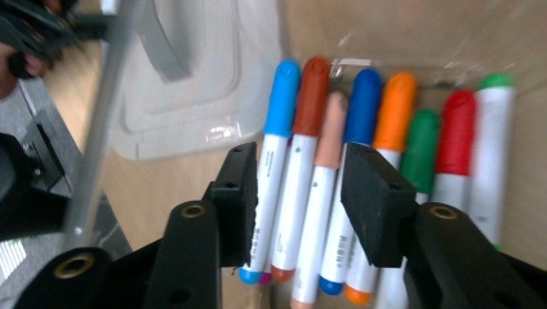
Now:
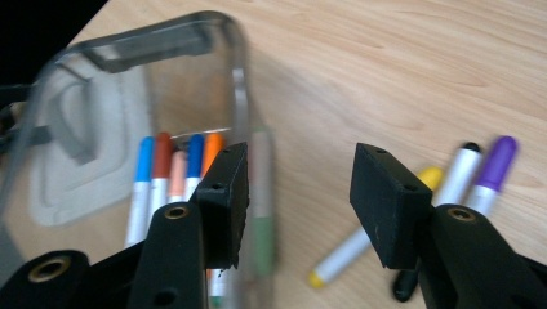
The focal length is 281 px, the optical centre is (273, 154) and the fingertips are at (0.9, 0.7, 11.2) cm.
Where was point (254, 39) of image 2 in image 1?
out of view
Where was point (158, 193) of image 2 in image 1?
[301, 159]
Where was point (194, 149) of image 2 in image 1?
[363, 97]
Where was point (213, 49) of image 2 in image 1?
out of view
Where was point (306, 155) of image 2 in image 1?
out of view
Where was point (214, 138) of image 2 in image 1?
[402, 82]
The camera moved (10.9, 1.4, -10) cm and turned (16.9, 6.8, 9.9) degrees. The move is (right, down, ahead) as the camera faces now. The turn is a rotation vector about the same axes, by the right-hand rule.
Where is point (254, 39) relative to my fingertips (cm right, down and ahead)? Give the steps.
Same point in image 1: out of view, so can't triangulate
Depth: about 33.1 cm
Right of the camera = (x - centre x) * depth / focal length = (254 - 273) * 33.1 / 281 = -2.2 cm
Down from the camera = (y - centre y) * depth / focal length = (39 - 154) * 33.1 / 281 = -13.5 cm
Offset = (right, down, depth) - fingertips = (-2.2, -13.5, 33.1) - (0.9, 0.7, 11.2) = (-3.1, -14.2, 21.9) cm
Would the fingertips close on that exact spot? no
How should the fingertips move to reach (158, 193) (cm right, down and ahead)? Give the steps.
Same point in image 1: (301, 159)
Lens distortion: small
With the camera's turn undone = (301, 159) rotated by (-16.9, -6.8, -9.9) degrees = (276, 242)
Parallax in x = 276 - 158 = 118 px
Pixels from centre = 276 - 273 = 3 px
Depth = (focal length * move right - pixels from centre * move ahead) / parallax = (281 * 10.9 - 3 * (-10)) / 118 = (3062.9 - (-30)) / 118 = 3092.9 / 118 = 26.2 cm
Right of the camera = (x - centre x) * depth / focal length = (158 - 273) * 26.2 / 281 = -10.7 cm
Down from the camera = (y - centre y) * depth / focal length = (193 - 154) * 26.2 / 281 = 3.6 cm
Offset = (right, down, depth) - fingertips = (-10.7, 3.6, 26.2) - (0.9, 0.7, 11.2) = (-11.6, 2.9, 15.0) cm
Would the fingertips close on that exact spot? no
